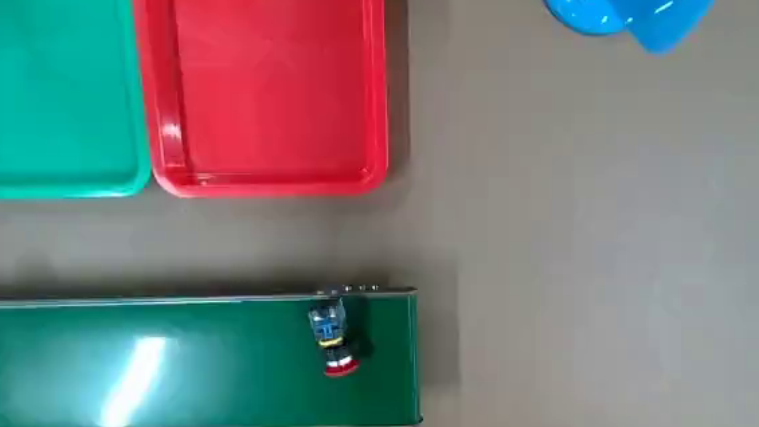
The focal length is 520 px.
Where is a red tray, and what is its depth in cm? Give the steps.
Location: (259, 34)
Endpoints: (142, 69), (384, 64)
Apparent span = √((384 - 142)² + (69 - 64)²) = 242 px
True span ≈ 26.0 cm
Depth = focal length · true span / apparent span = 520 · 26.0 / 242 = 55.9 cm
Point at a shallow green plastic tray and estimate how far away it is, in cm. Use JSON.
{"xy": [69, 114], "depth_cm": 59.0}
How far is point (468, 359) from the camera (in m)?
0.646
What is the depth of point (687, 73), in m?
0.575
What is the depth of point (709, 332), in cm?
63.5
